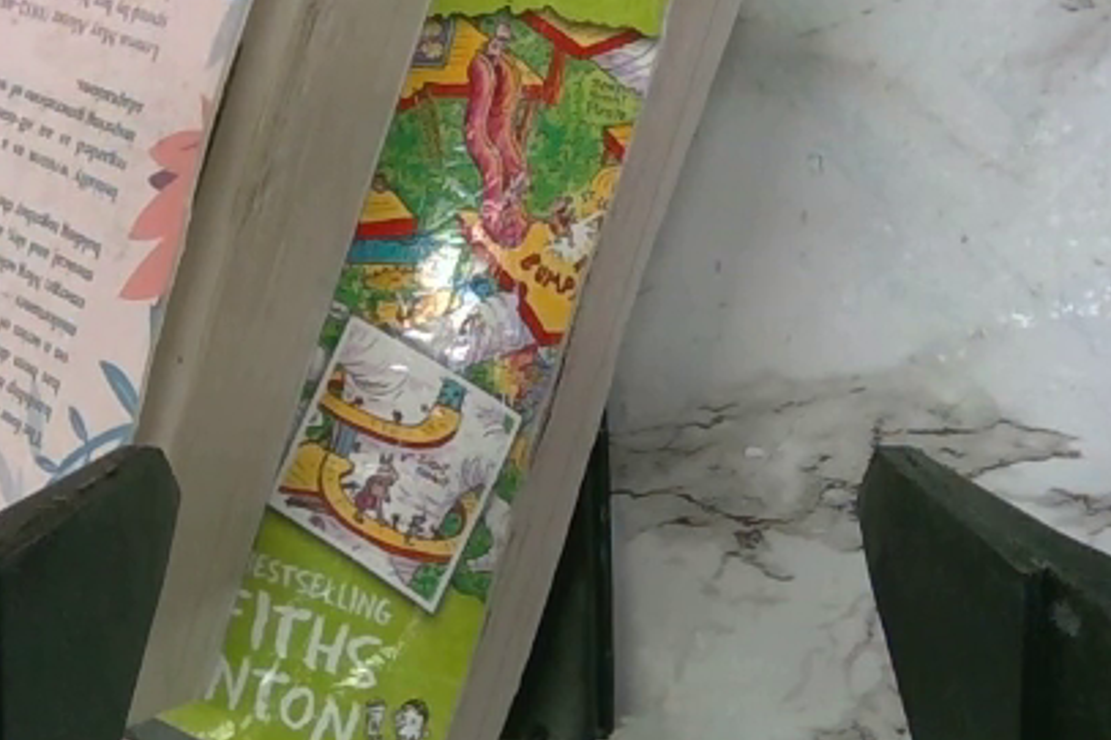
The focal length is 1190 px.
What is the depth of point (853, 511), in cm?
24.2
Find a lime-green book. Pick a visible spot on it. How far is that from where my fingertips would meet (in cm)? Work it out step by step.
Where the fingertips would meet: at (508, 471), depth ≈ 14.9 cm
Lime-green book: at (550, 99), depth ≈ 19.5 cm
Forward = object depth − fingertip depth = 19.5 − 14.9 = 4.6 cm
Right of the fingertips ≈ 0.5 cm
Down from the fingertips ≈ -5.5 cm
Distance = √(forward² + right² + down²) = √(4.6² + 0.5² + (-5.5)²) = 7.2 cm
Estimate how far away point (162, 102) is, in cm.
18.0
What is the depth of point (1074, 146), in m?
0.230
